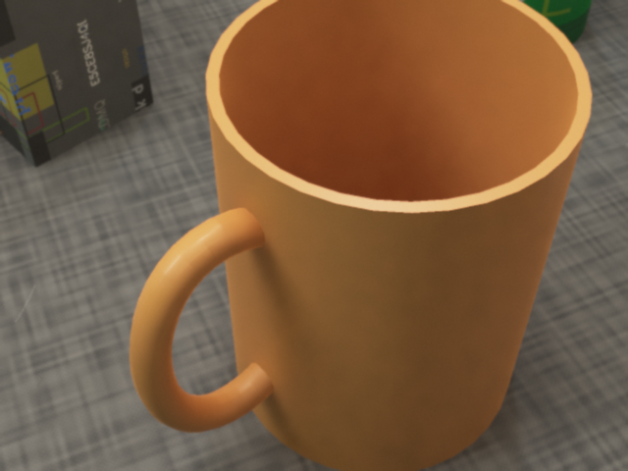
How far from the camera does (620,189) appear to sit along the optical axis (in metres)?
0.35

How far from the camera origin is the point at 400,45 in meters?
0.26

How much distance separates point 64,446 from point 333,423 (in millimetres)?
86

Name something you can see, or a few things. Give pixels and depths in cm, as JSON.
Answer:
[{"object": "mug", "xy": [361, 279], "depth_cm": 19.9}]

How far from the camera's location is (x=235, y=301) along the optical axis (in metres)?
0.25

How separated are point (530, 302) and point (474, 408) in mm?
37

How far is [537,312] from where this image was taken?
1.008ft

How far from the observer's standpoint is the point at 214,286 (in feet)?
1.03

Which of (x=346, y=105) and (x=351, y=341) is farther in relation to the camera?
(x=346, y=105)

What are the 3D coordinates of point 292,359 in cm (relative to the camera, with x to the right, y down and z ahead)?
(-0.6, 3.2, 23.5)

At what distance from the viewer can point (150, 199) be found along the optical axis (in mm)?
343

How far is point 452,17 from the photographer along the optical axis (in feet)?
0.80

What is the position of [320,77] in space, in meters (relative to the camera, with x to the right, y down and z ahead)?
(0.002, -0.046, 0.260)

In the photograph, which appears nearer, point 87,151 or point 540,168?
point 540,168

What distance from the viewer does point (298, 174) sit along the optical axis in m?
0.28

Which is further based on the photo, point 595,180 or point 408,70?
point 595,180

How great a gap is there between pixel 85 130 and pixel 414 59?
0.519ft

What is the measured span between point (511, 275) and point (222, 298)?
0.418 feet
